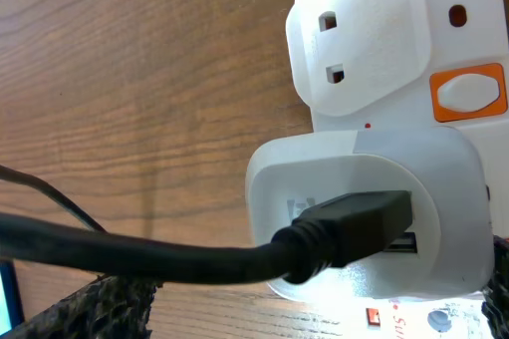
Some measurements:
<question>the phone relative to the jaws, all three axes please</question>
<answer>10.8 inches left, 6.9 inches down and 5.4 inches forward from the fingertips.</answer>
